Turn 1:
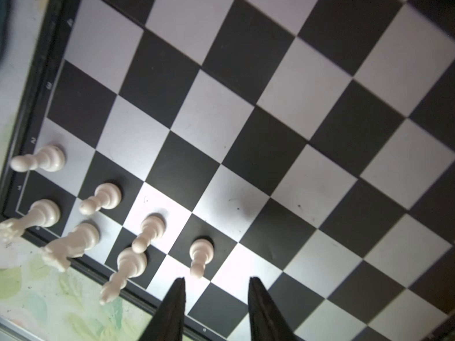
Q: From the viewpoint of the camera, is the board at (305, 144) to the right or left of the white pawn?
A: Right
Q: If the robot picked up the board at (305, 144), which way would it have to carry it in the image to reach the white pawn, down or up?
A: Down
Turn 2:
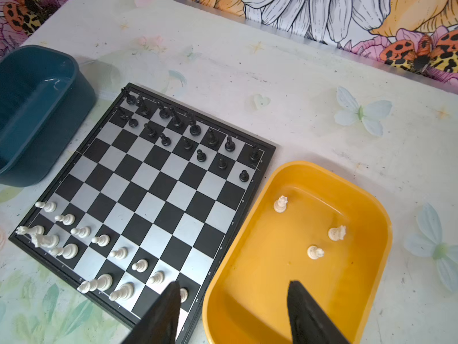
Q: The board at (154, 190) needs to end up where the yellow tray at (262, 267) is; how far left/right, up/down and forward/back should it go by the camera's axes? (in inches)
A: 6.7 inches right / 4.2 inches down / 1.1 inches back
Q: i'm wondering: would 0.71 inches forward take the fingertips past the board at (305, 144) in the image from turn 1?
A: No
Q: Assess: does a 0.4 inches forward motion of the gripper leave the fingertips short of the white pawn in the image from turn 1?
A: Yes
